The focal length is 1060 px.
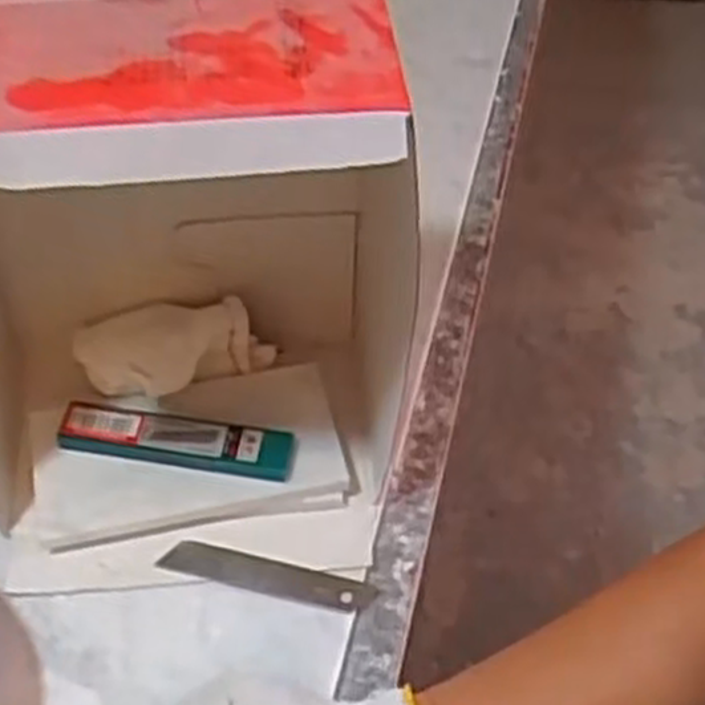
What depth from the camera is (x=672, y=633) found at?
39.6 cm

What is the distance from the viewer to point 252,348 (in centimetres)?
56.0

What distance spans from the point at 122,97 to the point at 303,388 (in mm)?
230

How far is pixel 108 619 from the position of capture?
0.488m

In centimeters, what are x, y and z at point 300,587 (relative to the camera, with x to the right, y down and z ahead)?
(-2.5, 11.2, 50.4)

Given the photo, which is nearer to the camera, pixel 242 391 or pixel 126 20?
pixel 126 20

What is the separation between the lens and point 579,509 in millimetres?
1520

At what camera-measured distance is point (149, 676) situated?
1.537 ft

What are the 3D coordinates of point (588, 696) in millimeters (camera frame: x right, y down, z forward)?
(88, 129, 397)

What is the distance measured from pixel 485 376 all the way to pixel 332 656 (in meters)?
1.147

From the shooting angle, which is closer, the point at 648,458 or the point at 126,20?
the point at 126,20

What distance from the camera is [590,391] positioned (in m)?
1.647

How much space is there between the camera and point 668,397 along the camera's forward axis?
1602 mm

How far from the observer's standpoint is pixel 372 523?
1.735 ft

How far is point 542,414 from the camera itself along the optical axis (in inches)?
63.66

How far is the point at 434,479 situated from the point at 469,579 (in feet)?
2.910

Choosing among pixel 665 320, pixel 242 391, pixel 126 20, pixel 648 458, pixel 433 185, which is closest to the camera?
pixel 126 20

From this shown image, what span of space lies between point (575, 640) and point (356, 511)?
15.0 centimetres

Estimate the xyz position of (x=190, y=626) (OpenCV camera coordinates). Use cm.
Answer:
(-7.5, 12.7, 49.0)

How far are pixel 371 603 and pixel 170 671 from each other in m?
0.099

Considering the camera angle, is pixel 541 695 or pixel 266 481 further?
pixel 266 481

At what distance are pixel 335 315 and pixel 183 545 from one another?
0.150 metres

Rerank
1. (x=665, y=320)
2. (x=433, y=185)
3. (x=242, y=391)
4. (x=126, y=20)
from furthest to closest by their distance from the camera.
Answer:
(x=665, y=320), (x=433, y=185), (x=242, y=391), (x=126, y=20)
